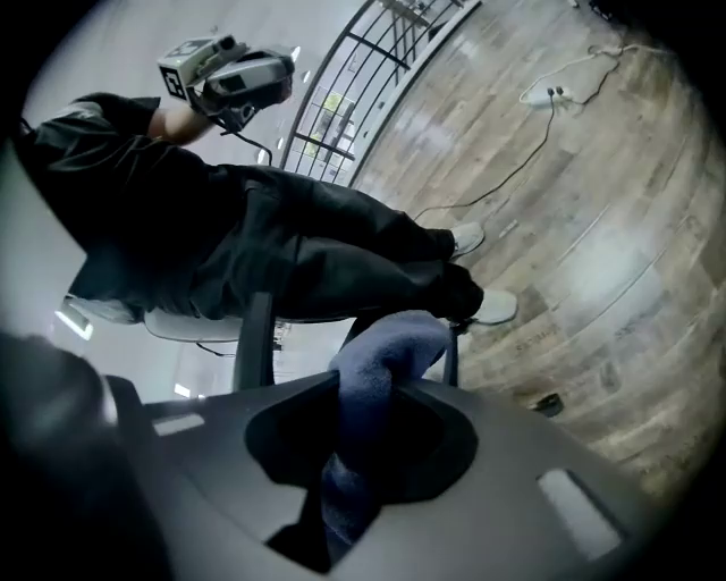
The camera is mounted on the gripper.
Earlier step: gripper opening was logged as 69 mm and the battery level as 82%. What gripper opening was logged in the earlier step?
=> The gripper opening was logged as 69 mm.
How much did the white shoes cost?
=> I can't tell the price of the shoes from a photo.
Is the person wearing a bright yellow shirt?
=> No, the person is dressed in dark clothing.
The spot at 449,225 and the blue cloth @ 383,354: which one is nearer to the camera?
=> The blue cloth @ 383,354.
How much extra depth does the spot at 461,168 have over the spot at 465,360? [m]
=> 0.164 meters.
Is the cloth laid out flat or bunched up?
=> Bunched up and hanging
